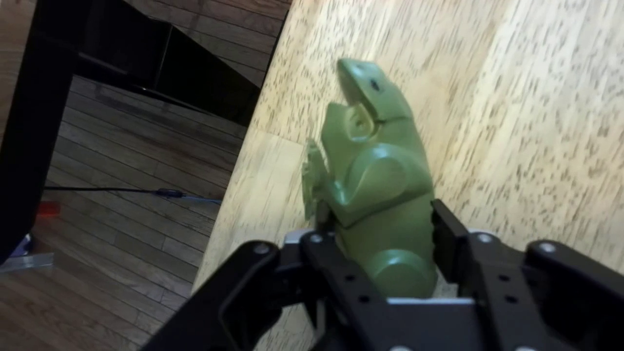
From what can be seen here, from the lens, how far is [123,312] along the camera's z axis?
119.0 cm

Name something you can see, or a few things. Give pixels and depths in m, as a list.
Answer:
- toy animal [390, 195]: 0.140 m

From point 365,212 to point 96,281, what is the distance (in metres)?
1.35

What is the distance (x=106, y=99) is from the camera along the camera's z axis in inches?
46.58

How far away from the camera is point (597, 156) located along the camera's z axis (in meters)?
0.16

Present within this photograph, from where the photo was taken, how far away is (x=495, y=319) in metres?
0.08

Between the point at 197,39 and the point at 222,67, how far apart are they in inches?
22.33

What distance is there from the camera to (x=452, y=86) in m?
0.18

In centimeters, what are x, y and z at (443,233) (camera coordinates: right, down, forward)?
(5.2, 2.3, 14.5)

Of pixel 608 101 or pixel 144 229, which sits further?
pixel 144 229

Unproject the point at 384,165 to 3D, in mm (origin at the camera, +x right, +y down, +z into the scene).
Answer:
(27, -5, 139)

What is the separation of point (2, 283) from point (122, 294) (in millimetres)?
496

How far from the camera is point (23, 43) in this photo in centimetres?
32.1

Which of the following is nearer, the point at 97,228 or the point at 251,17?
the point at 251,17

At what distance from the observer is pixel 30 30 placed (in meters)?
0.32

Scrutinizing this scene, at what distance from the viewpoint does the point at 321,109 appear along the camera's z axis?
0.626 ft

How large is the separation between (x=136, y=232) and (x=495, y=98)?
4.006 ft

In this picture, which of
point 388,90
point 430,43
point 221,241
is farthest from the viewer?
point 221,241
